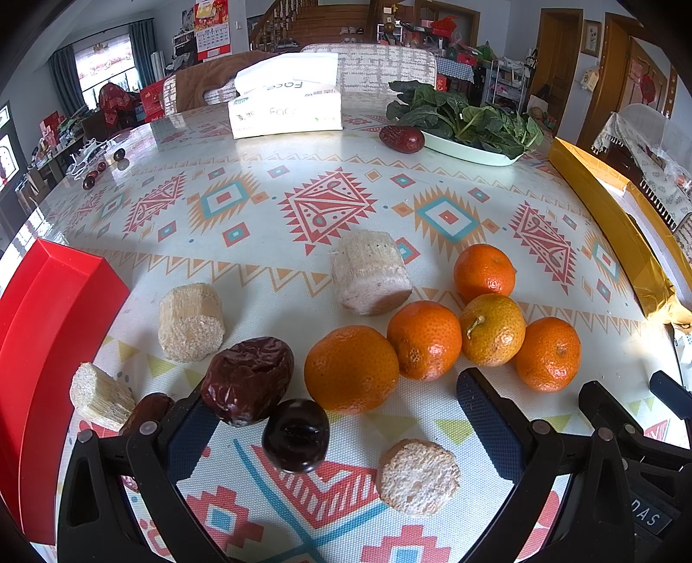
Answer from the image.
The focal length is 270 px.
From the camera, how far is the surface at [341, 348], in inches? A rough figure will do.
3

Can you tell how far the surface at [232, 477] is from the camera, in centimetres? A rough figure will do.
9

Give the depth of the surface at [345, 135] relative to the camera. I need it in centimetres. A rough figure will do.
28

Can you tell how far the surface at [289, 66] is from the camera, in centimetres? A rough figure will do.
24

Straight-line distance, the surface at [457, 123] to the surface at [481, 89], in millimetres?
3843

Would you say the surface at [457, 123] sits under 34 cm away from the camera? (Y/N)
Y.

